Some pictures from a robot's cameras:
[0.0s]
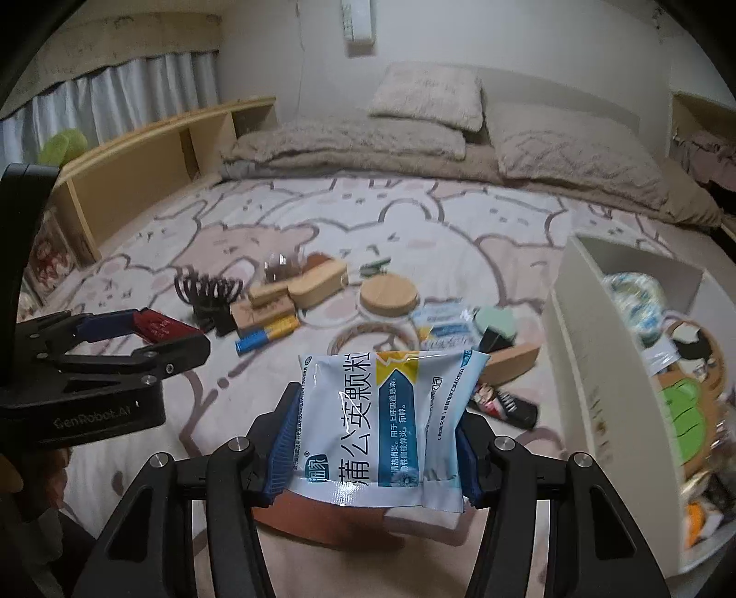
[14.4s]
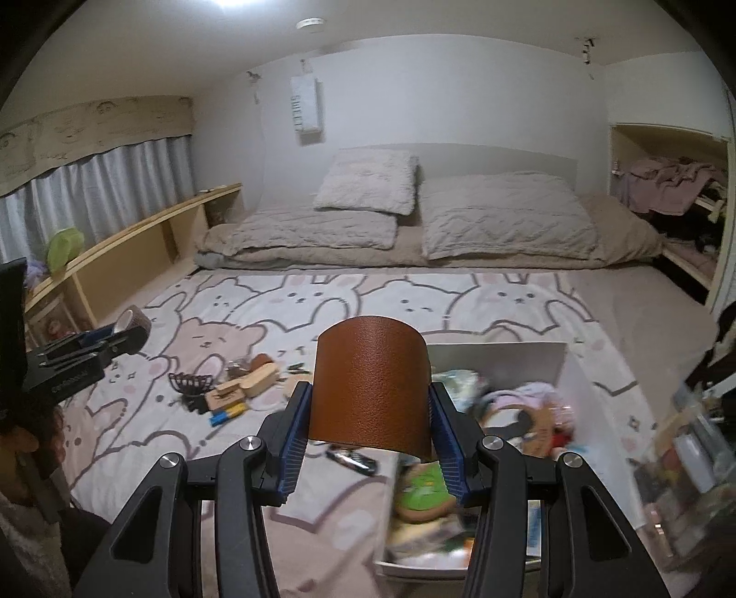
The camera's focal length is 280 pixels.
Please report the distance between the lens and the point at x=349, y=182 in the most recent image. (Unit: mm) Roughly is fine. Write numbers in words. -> one thousand four millimetres
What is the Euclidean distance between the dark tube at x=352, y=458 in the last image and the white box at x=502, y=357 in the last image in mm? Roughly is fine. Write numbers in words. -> two hundred sixty-four millimetres
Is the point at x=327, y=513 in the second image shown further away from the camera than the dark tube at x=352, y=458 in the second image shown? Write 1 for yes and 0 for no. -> 0
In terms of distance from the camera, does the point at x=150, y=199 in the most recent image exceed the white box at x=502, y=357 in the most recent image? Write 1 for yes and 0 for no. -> 1
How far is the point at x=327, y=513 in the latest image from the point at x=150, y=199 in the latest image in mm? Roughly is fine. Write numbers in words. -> one thousand four hundred eighty-two millimetres
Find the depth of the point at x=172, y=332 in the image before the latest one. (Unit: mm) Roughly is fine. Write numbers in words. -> one hundred thirty-eight millimetres
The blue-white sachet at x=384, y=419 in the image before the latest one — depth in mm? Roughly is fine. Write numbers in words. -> ninety-seven millimetres
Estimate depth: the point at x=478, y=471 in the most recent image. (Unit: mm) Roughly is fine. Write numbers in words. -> sixty-six millimetres
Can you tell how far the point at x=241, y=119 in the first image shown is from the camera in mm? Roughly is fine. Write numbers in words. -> one thousand forty-five millimetres
